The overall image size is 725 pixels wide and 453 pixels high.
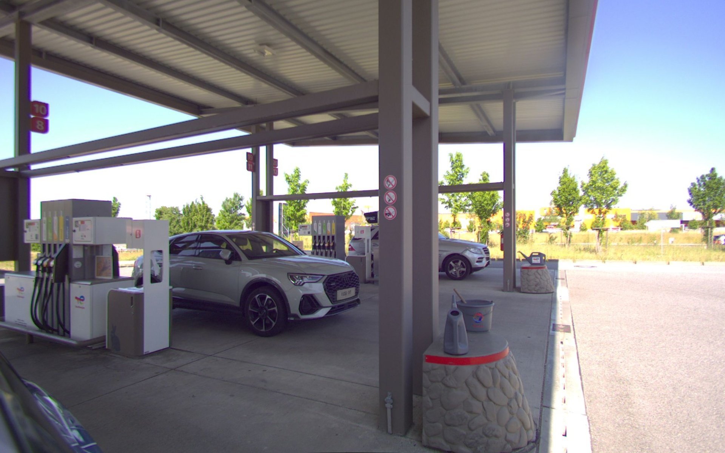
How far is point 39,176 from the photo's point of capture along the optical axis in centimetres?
692

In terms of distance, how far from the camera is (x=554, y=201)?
26612mm

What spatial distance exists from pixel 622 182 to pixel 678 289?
14457 millimetres

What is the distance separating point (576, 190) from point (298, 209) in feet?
66.0

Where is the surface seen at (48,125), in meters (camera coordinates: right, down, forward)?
(-6.06, -1.91, 7.41)

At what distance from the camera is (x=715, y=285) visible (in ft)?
29.8

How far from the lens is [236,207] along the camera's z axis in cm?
3928

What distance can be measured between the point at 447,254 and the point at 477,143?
5748mm

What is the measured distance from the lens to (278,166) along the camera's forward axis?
13.7 metres

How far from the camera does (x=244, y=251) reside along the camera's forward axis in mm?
5941

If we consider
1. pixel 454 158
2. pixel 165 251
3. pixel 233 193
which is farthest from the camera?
pixel 233 193

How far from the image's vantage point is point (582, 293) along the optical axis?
8.32 meters

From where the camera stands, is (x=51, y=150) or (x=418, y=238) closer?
(x=51, y=150)

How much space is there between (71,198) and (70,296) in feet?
4.24

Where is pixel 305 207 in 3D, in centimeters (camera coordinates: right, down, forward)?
(-410, -141, 3017)

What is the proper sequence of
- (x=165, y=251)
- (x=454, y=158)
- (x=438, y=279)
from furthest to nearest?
1. (x=454, y=158)
2. (x=438, y=279)
3. (x=165, y=251)

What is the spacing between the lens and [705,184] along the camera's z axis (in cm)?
2492

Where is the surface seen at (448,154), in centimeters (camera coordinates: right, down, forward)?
(592, -442, 2434)

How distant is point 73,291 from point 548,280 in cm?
889

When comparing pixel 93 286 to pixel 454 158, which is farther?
pixel 454 158

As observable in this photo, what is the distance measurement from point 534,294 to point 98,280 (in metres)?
8.19

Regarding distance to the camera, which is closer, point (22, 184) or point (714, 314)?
point (714, 314)

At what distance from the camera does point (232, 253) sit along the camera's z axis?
5789 millimetres
